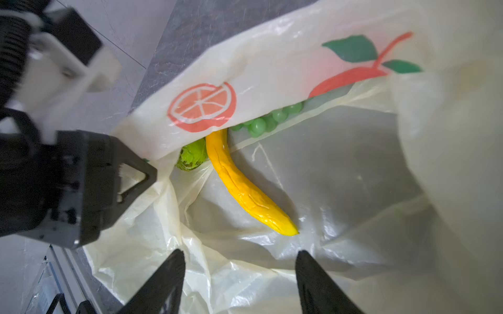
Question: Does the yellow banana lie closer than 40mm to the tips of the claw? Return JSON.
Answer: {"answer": false}

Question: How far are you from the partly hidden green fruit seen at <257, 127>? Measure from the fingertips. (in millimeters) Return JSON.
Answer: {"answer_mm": 141}

